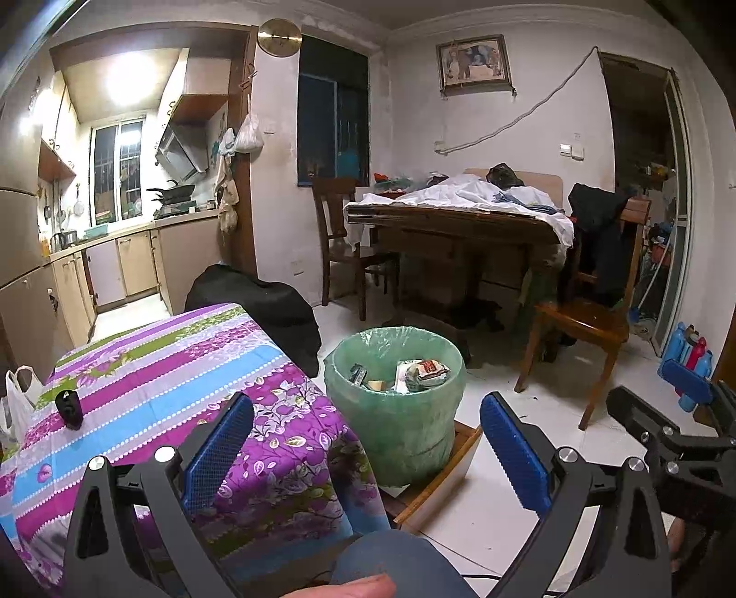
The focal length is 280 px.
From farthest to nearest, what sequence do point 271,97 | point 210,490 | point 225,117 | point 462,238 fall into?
point 225,117, point 271,97, point 462,238, point 210,490

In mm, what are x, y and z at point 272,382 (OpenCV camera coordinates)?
(-142, 103, 399)

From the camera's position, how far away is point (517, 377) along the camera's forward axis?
1.195m

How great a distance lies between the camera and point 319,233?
6.439 ft

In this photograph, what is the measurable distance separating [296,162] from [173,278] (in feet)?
3.670

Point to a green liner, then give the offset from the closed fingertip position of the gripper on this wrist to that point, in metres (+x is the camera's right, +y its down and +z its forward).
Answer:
[395, 414], offset (0.041, 0.114, 0.269)

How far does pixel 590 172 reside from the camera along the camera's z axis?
1.172 m

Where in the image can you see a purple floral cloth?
(152, 391)

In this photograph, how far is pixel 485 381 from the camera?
1.196 meters

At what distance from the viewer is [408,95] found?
1.899 m

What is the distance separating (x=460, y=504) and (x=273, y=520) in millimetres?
622

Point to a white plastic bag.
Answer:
(18, 400)

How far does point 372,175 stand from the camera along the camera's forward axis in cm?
225.9

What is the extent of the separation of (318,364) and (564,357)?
4.431 ft

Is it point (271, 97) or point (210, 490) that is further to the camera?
point (271, 97)

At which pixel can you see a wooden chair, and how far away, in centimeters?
[588, 322], 79.8 centimeters

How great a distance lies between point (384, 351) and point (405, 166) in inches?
82.84

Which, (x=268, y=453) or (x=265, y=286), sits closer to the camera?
(x=268, y=453)

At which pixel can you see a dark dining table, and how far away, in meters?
[451, 226], 0.865 meters

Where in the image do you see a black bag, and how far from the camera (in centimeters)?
[258,308], 132.2 centimeters

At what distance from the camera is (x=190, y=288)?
5.305 ft

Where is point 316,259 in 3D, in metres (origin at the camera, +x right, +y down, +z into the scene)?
(-0.370, -0.395, 2.000)

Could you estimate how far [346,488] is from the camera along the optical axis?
356 mm
